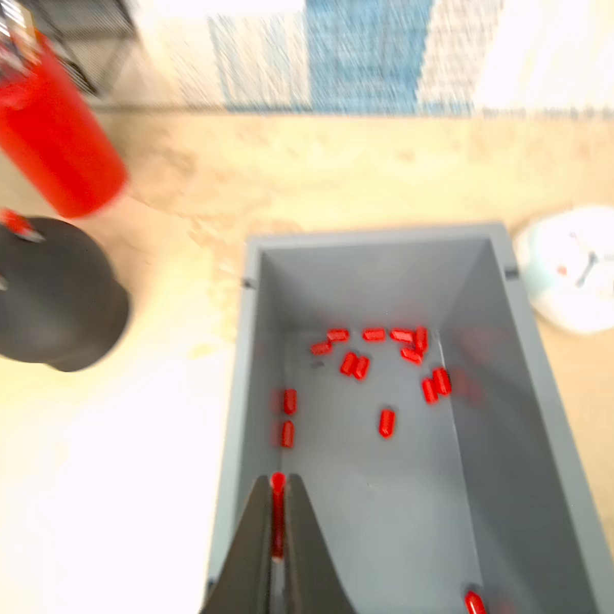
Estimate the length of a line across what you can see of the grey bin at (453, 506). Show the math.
Real span ~ 15.9 cm
Edge pixels: (227, 418), (566, 418)
Apparent span = 566 - 227 = 339 px
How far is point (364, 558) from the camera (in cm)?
22.9
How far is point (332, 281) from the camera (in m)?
0.256
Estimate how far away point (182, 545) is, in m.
0.254
